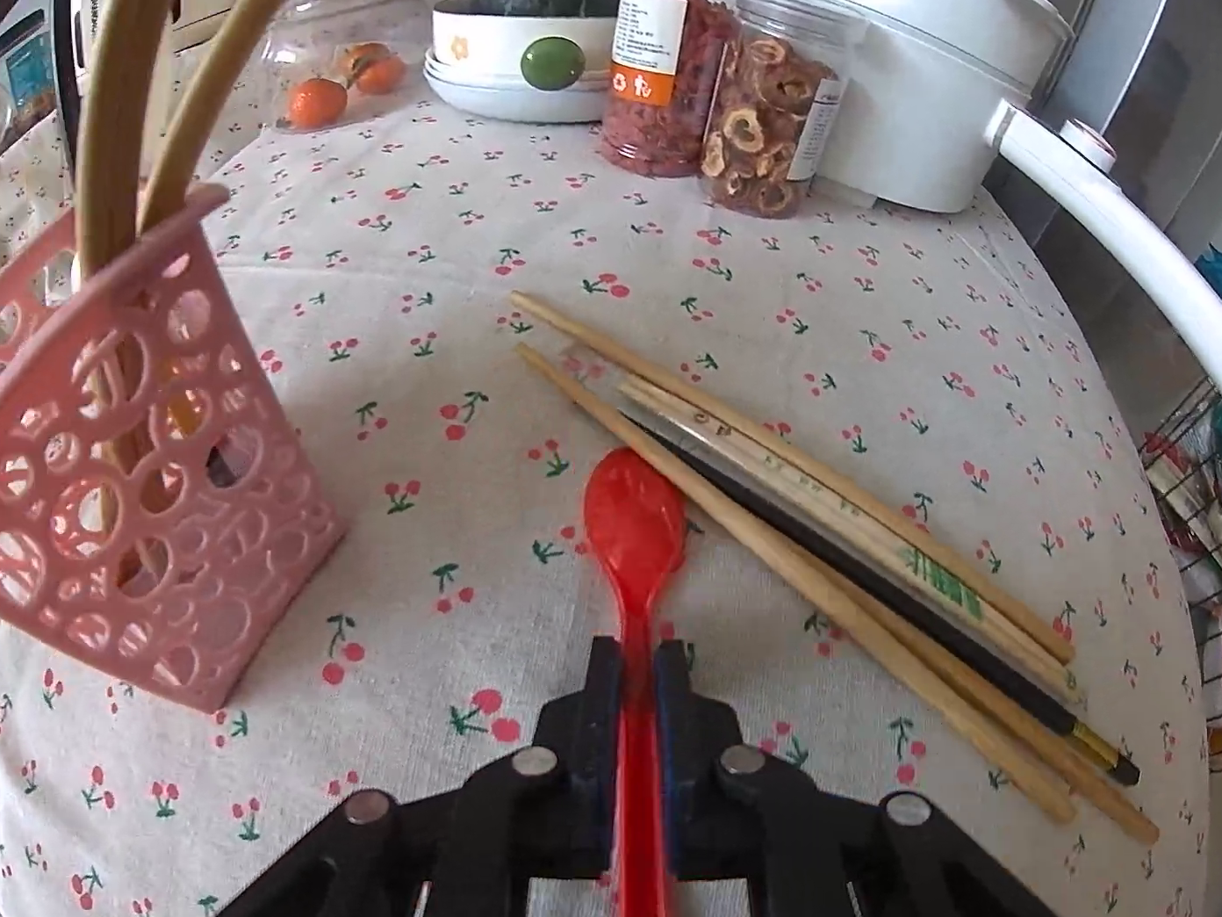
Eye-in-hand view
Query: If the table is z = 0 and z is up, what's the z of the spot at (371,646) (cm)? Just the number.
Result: 0.0
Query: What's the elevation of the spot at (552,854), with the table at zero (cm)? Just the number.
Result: 4.4
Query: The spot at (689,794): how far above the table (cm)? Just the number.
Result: 4.4
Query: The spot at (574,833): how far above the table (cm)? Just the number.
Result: 4.3
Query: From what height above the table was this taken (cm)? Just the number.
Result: 12.8
